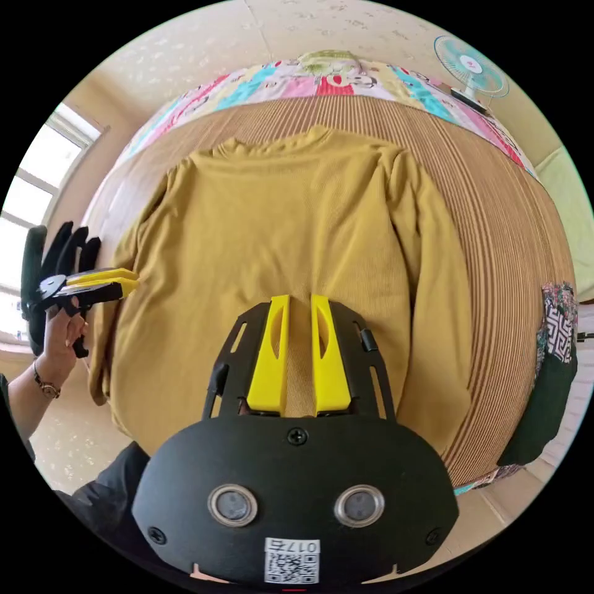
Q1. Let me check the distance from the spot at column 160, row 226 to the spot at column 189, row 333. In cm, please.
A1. ~22.5 cm

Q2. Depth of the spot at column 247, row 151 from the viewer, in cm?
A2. It's 26.2 cm away.

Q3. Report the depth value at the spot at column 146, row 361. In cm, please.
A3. Maybe 21.9 cm.

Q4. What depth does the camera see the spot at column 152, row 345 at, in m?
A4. Roughly 0.222 m.

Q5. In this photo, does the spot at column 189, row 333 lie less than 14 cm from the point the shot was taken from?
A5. No

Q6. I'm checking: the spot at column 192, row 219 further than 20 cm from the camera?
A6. Yes

